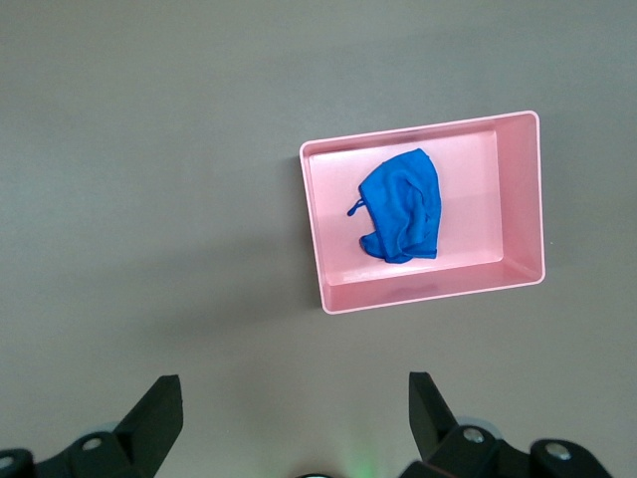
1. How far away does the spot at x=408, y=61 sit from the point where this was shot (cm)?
~57.7 cm
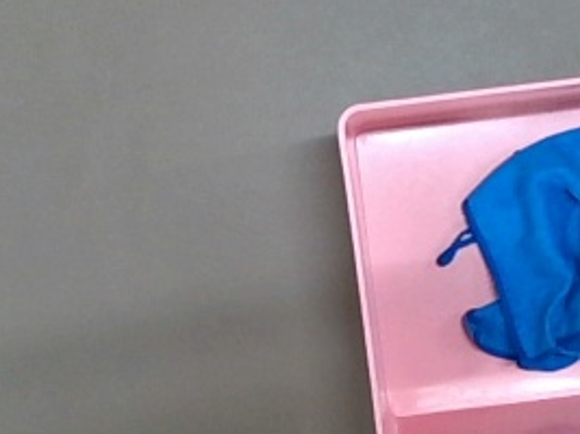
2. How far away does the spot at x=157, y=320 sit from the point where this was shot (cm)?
~63.2 cm
